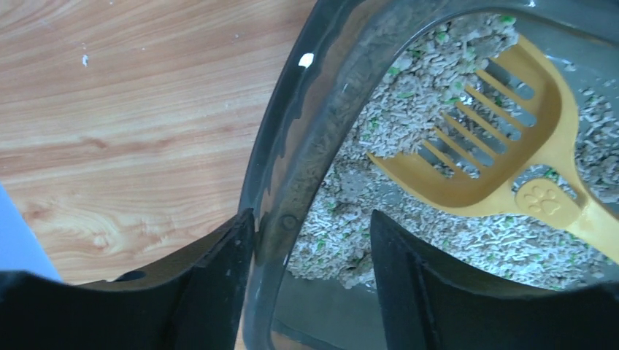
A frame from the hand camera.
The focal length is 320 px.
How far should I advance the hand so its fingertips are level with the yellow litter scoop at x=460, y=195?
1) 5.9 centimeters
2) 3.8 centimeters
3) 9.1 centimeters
2
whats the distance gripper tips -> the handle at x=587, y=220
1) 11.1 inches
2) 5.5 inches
2
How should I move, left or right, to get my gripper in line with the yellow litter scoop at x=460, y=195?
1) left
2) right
2
